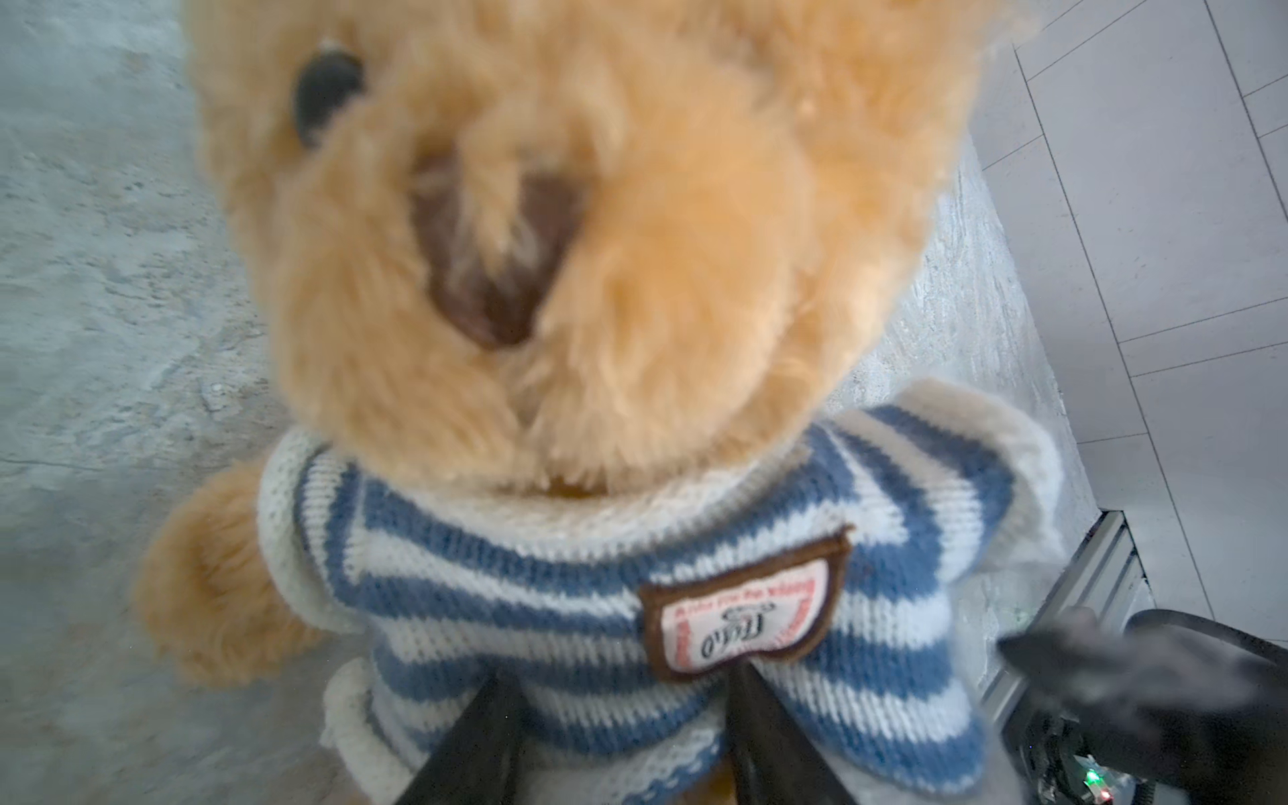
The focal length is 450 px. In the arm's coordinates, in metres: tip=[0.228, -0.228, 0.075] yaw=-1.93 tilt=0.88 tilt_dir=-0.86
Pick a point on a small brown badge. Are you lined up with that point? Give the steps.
Small brown badge: pixel (758, 610)
Going straight down, the gripper lands at: (617, 689)
Offset right in the picture ≈ 0.006 m
Offset up in the picture ≈ 0.016 m
Picture right, in the arm's axes = (cos(yaw), sin(yaw)) = (cos(-1.93), sin(-1.93)) = (-0.352, -0.936)
Picture up, in the arm's axes = (-sin(yaw), cos(yaw)) = (0.936, -0.352)
Move = offset right × picture right + offset up × picture up = 0.006 × (-0.352, -0.936) + 0.016 × (0.936, -0.352) = (0.013, -0.011) m
Goal = tip + move = (0.228, -0.228) + (0.013, -0.011) = (0.241, -0.239) m
Distance to move = √(0.013² + (-0.011)²) = 0.017 m
Lined up (within 0.02 m)? 0.017 < 0.02, so yes
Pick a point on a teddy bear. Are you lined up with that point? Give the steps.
Teddy bear: pixel (579, 219)
Going straight down, the gripper lands at: (617, 689)
Offset right in the picture ≈ -0.033 m
Offset up in the picture ≈ 0.060 m
Picture right, in the arm's axes = (cos(yaw), sin(yaw)) = (cos(-1.93), sin(-1.93)) = (-0.352, -0.936)
Picture up, in the arm's axes = (-sin(yaw), cos(yaw)) = (0.936, -0.352)
Move = offset right × picture right + offset up × picture up = -0.033 × (-0.352, -0.936) + 0.060 × (0.936, -0.352) = (0.068, 0.010) m
Goal = tip + move = (0.228, -0.228) + (0.068, 0.010) = (0.296, -0.218) m
Distance to move = √(0.068² + 0.010²) = 0.069 m
Lined up (within 0.02 m)? 0.069 ≥ 0.02, so no
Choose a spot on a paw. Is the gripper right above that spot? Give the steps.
Paw: pixel (217, 616)
Going straight down, the gripper lands at: (617, 689)
Offset right in the picture ≈ -0.078 m
Offset up in the picture ≈ 0.014 m
Picture right, in the arm's axes = (cos(yaw), sin(yaw)) = (cos(-1.93), sin(-1.93)) = (-0.352, -0.936)
Picture up, in the arm's axes = (-sin(yaw), cos(yaw)) = (0.936, -0.352)
Move = offset right × picture right + offset up × picture up = -0.078 × (-0.352, -0.936) + 0.014 × (0.936, -0.352) = (0.041, 0.068) m
Goal = tip + move = (0.228, -0.228) + (0.041, 0.068) = (0.269, -0.160) m
Distance to move = √(0.041² + 0.068²) = 0.079 m
Lined up (within 0.02 m)? 0.079 ≥ 0.02, so no
